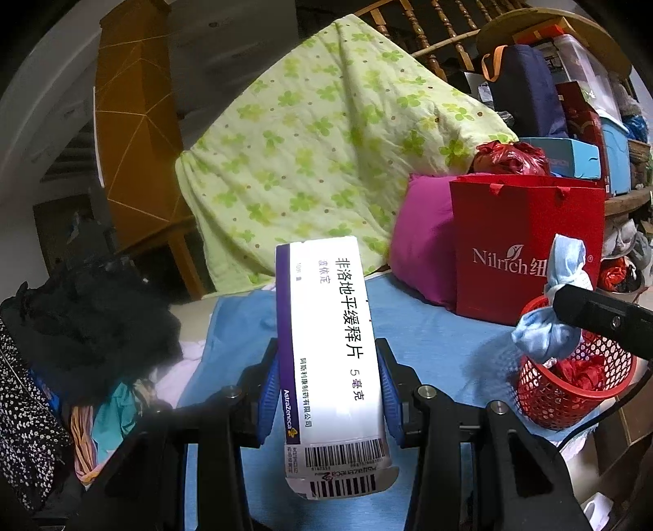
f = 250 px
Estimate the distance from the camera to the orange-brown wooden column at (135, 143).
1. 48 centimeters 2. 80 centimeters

2

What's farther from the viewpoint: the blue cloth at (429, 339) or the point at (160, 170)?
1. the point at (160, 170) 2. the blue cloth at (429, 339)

1

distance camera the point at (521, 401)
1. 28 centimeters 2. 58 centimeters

1

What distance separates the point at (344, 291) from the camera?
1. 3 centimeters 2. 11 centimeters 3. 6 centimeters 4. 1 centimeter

2

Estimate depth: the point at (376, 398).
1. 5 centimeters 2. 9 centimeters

2

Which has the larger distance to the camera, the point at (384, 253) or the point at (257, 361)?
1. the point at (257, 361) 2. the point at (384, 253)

2

